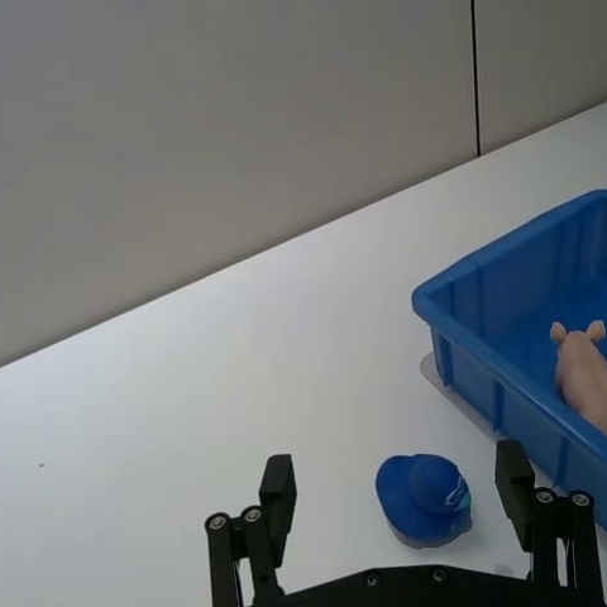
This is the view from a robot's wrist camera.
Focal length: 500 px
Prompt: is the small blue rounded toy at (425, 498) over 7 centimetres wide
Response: No

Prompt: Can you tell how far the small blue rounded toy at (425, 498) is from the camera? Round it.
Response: 24 centimetres

